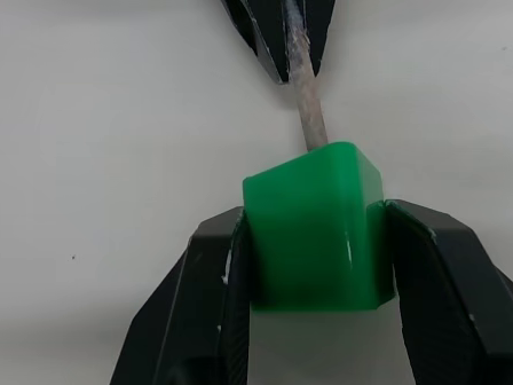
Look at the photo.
- For a 0.06 m opening, is the green block at (315, 225) narrow enough?
- Yes.
- I want to know how far the green block at (315, 225) is from the camera. I need it in meters. No need to be exact.
- About 0.08 m.
